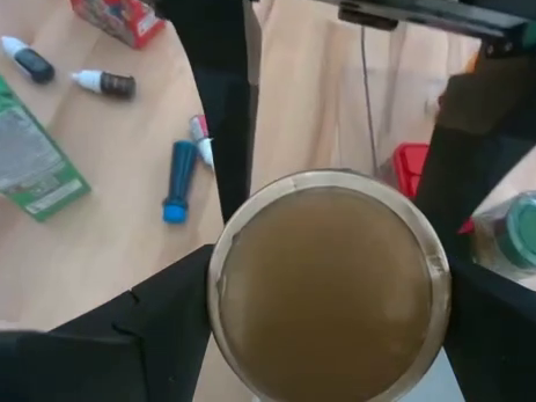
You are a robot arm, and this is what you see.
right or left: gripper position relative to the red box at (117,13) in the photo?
Right.
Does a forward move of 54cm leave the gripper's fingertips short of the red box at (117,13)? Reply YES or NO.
NO.
